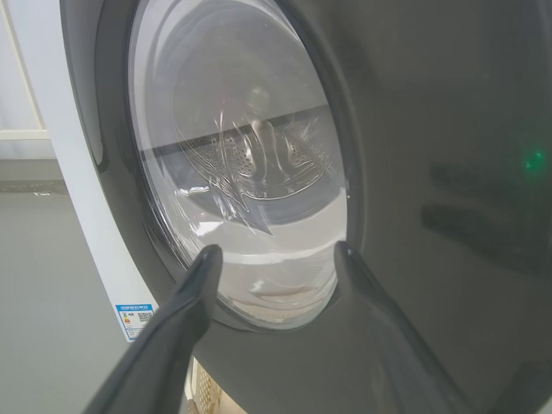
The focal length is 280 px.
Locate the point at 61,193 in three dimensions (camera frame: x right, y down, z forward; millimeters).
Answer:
(-841, -53, 1122)

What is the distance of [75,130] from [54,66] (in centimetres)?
7.9

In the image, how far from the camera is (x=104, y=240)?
46.6cm

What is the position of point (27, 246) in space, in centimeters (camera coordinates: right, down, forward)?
(-75.5, 12.0, 86.7)

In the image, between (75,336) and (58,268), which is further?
(58,268)

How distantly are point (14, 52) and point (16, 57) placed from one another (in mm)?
18

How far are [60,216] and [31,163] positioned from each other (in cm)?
40.4

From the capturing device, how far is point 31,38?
0.321 m

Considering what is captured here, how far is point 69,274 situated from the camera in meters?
0.779

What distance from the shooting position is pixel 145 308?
1.791ft

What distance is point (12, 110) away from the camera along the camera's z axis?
3.508 ft

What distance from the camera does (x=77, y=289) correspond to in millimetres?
735

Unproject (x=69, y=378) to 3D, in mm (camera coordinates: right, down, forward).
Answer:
(-397, 330, 548)

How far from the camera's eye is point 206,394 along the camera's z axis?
45.6 cm

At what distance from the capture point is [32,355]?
0.583 metres

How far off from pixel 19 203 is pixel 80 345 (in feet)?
2.553

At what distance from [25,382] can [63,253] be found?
0.396m

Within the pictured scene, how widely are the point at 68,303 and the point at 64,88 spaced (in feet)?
1.873

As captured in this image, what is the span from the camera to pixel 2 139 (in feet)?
3.683
